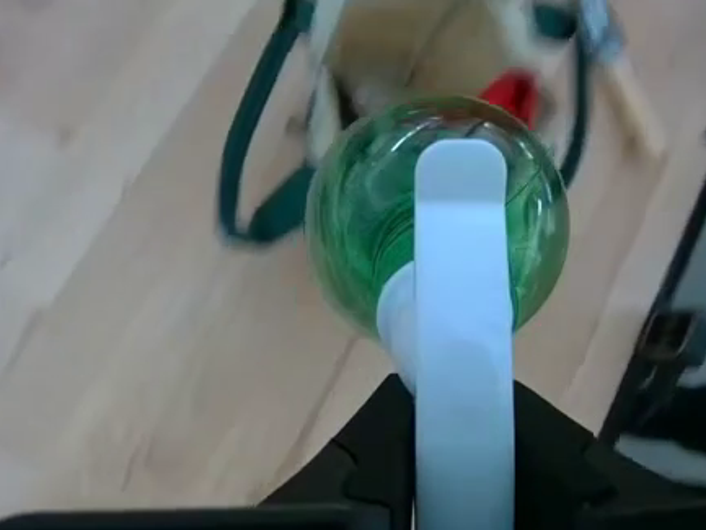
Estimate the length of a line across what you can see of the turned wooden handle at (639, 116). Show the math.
Physical size ≈ 9.7 cm
Opposite edges: (610, 61), (660, 156)
Apparent size = sqrt((660 - 610)^2 + (156 - 61)^2) = 107 px
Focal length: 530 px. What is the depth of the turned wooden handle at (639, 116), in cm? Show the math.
Distance from the camera = focal length * physical size / apparent size = 530 * 9.7 / 107 = 48.0 cm
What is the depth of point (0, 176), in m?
0.336
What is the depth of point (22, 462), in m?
0.329
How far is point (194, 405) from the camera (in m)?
0.360
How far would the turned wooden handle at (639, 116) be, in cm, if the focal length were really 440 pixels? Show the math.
Distance from the camera = focal length * physical size / apparent size = 440 * 9.7 / 107 = 39.9 cm
